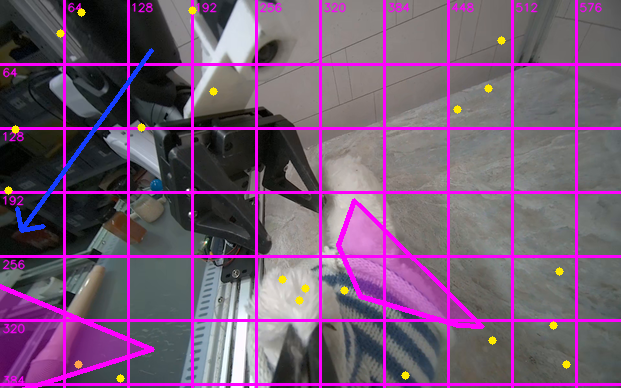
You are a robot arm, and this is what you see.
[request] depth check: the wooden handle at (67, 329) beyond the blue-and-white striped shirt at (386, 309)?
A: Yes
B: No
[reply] A: Yes
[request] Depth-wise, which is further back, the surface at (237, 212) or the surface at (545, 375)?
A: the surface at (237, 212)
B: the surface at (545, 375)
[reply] B: the surface at (545, 375)
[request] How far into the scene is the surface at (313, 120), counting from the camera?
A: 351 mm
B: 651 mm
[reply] B: 651 mm
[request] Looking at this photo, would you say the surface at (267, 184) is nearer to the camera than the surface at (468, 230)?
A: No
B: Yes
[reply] B: Yes
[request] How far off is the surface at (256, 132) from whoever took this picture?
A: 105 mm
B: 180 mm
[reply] B: 180 mm
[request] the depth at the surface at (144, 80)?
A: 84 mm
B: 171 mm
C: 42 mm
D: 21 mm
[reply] B: 171 mm
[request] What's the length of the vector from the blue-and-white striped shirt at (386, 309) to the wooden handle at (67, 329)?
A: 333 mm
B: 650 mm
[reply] B: 650 mm
